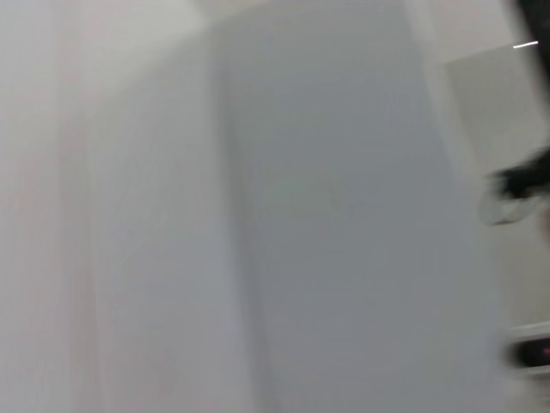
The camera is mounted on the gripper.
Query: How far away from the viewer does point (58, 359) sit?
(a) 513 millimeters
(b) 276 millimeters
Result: a
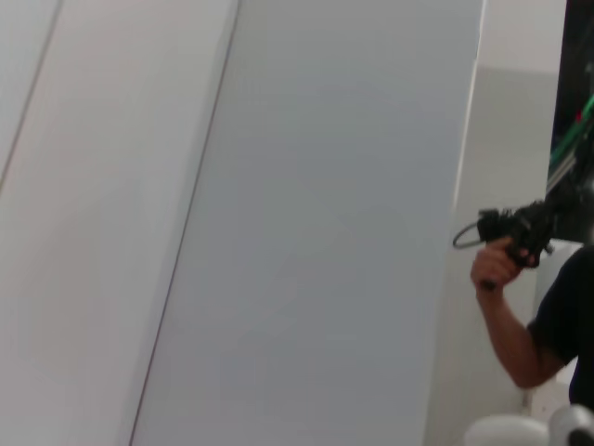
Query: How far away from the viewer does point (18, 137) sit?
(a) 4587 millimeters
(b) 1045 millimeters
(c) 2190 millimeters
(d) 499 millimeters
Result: d
